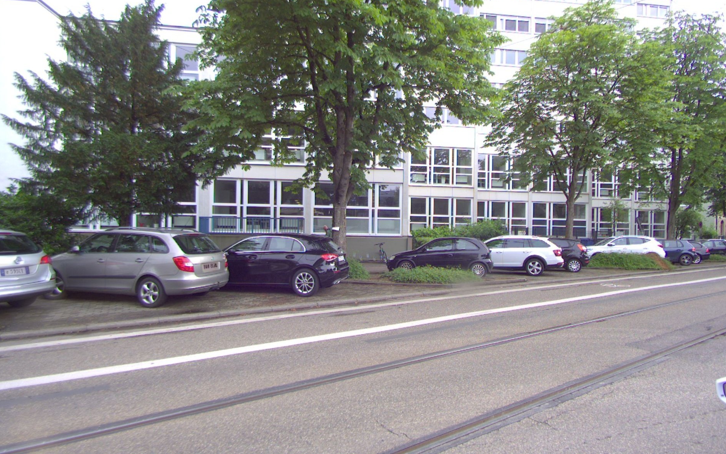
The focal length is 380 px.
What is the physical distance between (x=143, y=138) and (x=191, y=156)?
1682 millimetres

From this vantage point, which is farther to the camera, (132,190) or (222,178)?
(222,178)

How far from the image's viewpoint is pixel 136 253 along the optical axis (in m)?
7.55

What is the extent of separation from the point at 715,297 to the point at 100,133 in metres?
16.5

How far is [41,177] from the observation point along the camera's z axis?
11.0 metres

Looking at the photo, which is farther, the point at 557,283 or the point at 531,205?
the point at 531,205

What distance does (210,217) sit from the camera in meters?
20.9

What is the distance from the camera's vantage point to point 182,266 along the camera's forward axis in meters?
7.39

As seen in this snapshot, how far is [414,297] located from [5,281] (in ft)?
24.9

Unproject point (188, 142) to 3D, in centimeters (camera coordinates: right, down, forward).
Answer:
(-571, -266, 1255)

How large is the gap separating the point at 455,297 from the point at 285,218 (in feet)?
46.7

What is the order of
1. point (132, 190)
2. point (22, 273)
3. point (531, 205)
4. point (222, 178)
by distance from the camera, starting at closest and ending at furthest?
point (22, 273) → point (132, 190) → point (222, 178) → point (531, 205)

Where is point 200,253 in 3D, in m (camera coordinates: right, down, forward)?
(-3.28, 0.52, 7.70)

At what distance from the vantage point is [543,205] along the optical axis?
32.2 m

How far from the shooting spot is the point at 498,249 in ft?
49.3

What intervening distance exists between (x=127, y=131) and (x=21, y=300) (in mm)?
7167

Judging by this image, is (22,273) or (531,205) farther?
(531,205)

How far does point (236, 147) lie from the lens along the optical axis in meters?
12.7

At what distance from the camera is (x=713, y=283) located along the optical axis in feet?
37.5

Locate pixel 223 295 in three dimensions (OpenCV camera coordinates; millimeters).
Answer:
(-3133, 1473, 8551)

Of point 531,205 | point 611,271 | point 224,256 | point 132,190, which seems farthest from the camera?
point 531,205

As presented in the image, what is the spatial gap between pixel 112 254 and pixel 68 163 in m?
5.44

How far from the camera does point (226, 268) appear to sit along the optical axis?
871cm
